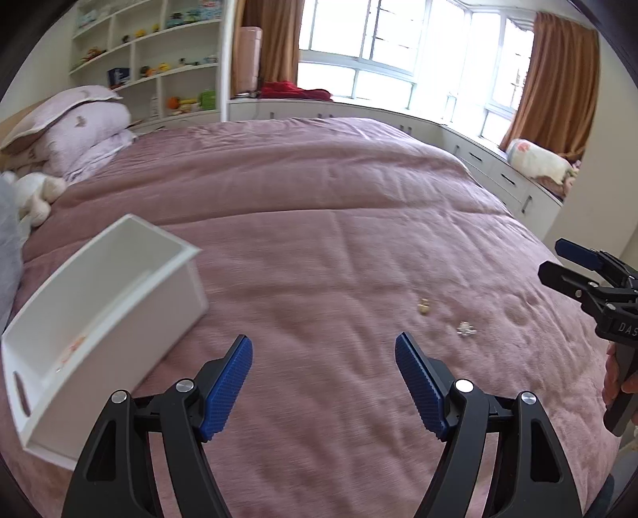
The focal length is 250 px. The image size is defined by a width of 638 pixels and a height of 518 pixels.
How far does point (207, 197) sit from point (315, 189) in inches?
8.49

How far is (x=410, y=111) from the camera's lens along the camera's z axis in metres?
1.92

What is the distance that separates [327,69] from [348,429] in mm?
2577

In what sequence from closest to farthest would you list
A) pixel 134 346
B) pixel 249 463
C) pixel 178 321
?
pixel 249 463
pixel 134 346
pixel 178 321

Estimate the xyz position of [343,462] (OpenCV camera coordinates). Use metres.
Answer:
(0.019, 0.161, 0.164)

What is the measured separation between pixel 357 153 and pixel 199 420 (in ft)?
2.19

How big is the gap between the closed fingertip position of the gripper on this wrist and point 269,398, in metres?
0.12

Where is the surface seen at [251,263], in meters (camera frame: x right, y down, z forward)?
(-0.098, -0.015, 0.328)

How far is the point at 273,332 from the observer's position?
0.26 metres

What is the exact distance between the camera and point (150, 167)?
498 millimetres

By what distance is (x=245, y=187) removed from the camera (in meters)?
0.45

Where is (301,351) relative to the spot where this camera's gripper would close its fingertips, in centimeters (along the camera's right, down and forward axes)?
(-2.1, 4.5, 11.3)

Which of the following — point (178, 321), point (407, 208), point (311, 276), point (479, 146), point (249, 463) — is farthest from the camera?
point (479, 146)

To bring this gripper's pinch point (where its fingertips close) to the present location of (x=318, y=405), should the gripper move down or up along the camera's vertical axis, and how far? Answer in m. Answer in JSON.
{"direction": "down", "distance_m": 0.086}

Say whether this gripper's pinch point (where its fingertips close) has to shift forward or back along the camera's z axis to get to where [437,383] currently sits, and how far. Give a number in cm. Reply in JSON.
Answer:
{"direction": "back", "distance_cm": 5.9}

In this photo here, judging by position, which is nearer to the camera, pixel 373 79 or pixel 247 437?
pixel 247 437

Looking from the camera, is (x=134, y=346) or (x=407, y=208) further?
(x=407, y=208)

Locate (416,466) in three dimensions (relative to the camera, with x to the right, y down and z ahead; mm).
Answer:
(87, 176, 161)

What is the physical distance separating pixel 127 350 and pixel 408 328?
30.7 centimetres

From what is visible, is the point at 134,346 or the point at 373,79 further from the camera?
the point at 373,79

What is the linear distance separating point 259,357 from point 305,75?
8.002 feet

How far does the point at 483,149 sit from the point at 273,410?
1.98 m

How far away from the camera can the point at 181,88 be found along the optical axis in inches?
36.67

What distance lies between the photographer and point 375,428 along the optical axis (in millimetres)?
189

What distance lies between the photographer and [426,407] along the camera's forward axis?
0.07 m

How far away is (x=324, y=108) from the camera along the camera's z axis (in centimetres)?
148.8

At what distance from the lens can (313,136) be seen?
823 mm
